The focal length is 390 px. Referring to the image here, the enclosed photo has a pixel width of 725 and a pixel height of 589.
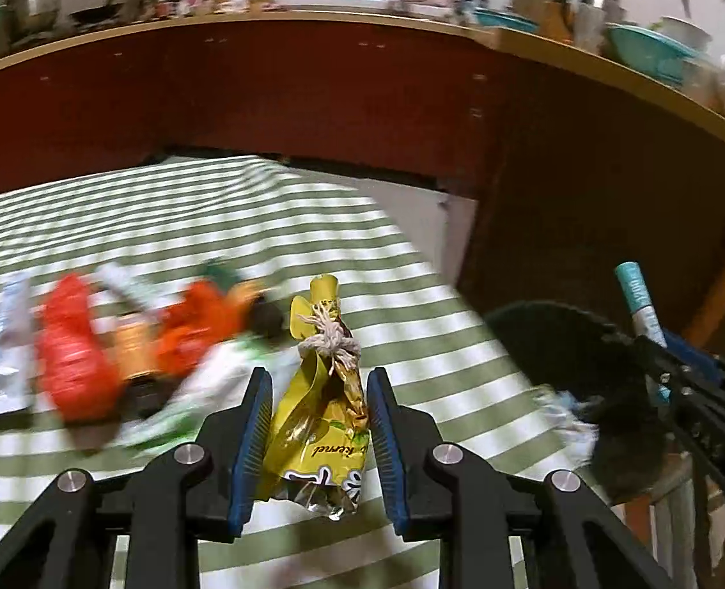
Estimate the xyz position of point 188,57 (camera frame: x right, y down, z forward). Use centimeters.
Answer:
(-81.0, -114.5, 151.4)

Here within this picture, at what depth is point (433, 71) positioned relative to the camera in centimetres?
143.8

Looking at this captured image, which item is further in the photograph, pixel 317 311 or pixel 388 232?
pixel 388 232

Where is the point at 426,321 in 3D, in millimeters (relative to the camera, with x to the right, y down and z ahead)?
(41, 18, 254)

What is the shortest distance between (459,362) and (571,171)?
0.488 m

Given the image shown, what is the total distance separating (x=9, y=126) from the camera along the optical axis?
2.732 feet

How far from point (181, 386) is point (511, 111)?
0.570 metres

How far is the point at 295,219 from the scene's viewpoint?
33.3cm

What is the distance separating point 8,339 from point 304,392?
0.661ft

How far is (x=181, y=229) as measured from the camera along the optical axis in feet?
1.029

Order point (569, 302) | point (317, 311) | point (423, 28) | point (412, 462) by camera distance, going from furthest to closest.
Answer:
point (423, 28)
point (569, 302)
point (317, 311)
point (412, 462)

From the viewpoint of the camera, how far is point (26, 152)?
0.942 meters

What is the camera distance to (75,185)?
0.408m

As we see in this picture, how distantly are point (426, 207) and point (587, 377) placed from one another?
1361 millimetres

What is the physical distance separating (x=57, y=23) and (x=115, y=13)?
0.355m

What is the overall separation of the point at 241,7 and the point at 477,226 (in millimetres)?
1903

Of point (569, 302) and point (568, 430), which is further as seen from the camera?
point (569, 302)

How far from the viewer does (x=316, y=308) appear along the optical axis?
0.454 feet

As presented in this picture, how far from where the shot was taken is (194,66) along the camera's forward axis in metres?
1.540

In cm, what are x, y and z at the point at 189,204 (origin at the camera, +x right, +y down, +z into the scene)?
(-17.9, -9.4, 37.6)

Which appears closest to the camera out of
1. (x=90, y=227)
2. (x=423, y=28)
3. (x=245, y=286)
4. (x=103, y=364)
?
(x=103, y=364)

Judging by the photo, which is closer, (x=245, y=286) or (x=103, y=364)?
(x=103, y=364)

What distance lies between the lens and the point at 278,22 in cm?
138.2
